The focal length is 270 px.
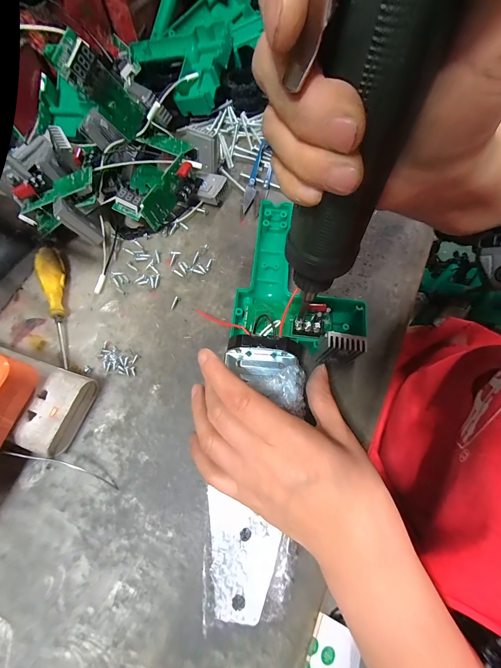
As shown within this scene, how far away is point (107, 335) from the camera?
0.266 m

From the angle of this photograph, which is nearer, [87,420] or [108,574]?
[108,574]

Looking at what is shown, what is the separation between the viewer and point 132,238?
0.306 meters

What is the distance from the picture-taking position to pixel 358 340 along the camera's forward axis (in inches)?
8.31

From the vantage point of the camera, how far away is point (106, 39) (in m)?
0.406

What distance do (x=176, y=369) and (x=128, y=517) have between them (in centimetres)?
11.8

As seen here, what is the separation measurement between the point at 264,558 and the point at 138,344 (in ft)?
0.652

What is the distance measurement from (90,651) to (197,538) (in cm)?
9.0

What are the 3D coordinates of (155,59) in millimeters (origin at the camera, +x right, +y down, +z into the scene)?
(-130, -374, 374)

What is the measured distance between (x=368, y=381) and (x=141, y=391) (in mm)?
206

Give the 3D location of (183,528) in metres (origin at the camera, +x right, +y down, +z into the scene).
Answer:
(-0.050, 0.146, 0.206)

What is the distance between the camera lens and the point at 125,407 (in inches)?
9.45

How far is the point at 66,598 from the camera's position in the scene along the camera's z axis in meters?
0.191

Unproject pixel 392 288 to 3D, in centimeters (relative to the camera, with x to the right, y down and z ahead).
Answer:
(14.6, -4.6, 28.2)

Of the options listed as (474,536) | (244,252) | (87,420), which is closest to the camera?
(474,536)

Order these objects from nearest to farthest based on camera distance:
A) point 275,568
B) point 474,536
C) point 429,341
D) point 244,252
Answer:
point 474,536
point 275,568
point 244,252
point 429,341

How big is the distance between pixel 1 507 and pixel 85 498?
0.063 metres

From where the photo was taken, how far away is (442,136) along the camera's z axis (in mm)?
111

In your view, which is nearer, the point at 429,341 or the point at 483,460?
the point at 483,460

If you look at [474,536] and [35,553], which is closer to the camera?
[474,536]

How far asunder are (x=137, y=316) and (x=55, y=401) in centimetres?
10.0

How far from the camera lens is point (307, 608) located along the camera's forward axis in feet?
0.617

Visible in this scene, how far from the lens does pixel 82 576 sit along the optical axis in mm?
195
